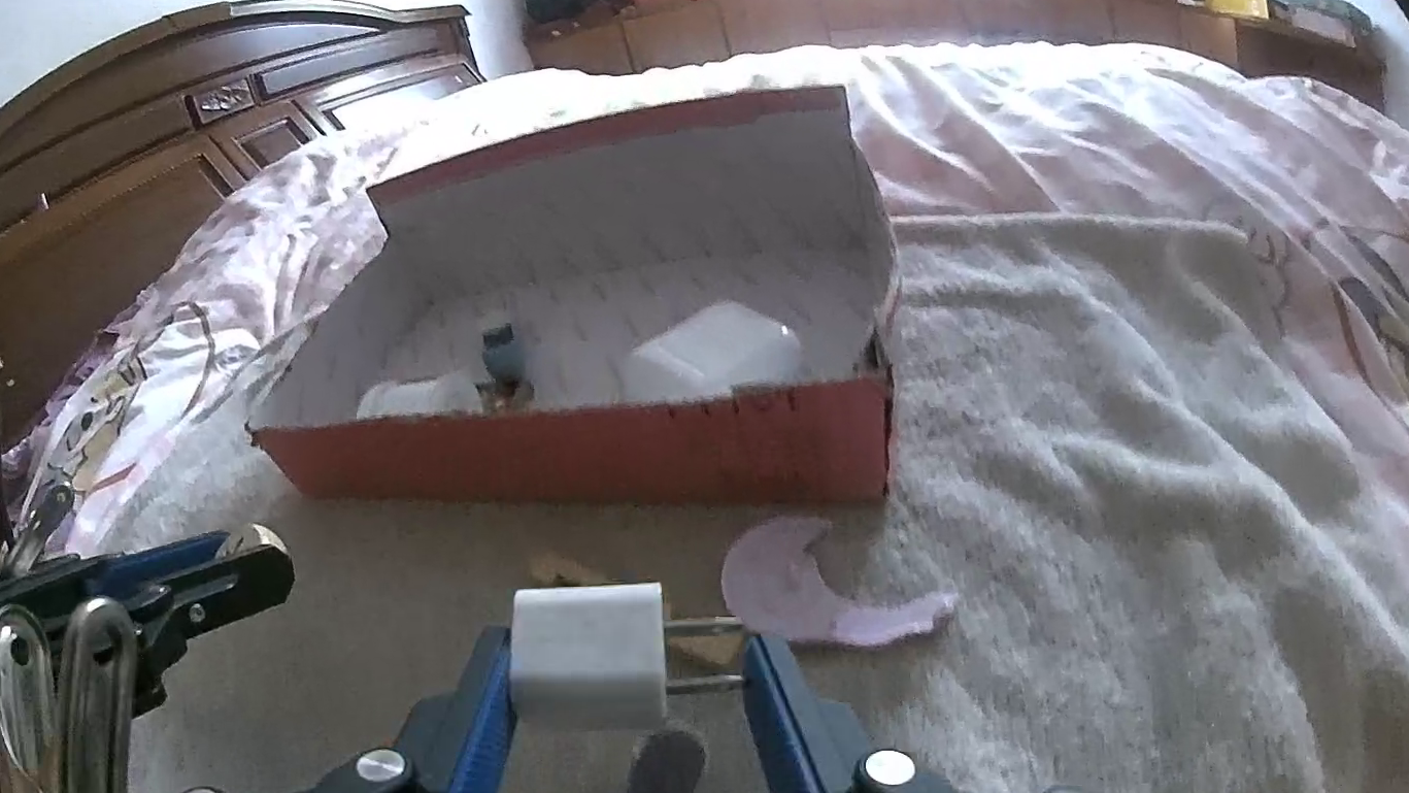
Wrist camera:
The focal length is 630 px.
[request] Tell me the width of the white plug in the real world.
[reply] Probably around 1.1 inches.
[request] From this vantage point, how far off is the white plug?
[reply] 4.2 inches or so.
